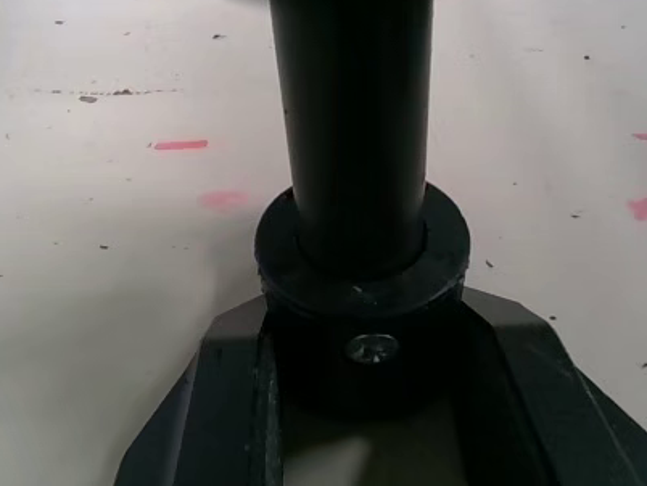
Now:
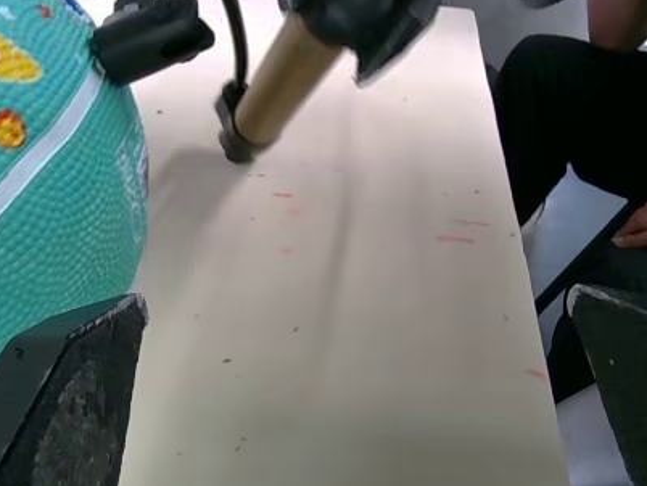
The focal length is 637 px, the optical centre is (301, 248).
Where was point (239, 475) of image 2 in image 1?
out of view
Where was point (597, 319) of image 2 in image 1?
on the gripper
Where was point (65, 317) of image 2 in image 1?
on the gripper
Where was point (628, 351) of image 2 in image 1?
on the gripper
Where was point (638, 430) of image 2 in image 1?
on the gripper
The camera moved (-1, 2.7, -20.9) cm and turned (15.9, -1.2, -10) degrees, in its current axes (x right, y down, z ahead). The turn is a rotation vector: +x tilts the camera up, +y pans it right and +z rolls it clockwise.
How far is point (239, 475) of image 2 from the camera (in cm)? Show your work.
Same point in image 1: out of view, so can't triangulate
Estimated depth ≈ 21.2 cm
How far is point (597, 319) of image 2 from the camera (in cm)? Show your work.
Same point in image 1: it moves with the camera, so can't triangulate
Estimated depth ≈ 9.7 cm
